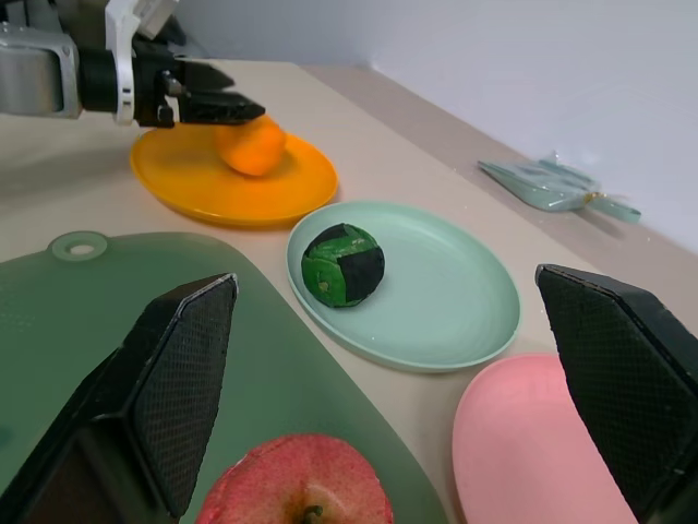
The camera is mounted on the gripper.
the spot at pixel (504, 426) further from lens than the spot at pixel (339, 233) no
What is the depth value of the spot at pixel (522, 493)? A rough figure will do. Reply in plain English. Its depth is about 0.24 m.
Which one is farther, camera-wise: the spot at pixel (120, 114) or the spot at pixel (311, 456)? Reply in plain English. My answer is the spot at pixel (120, 114).
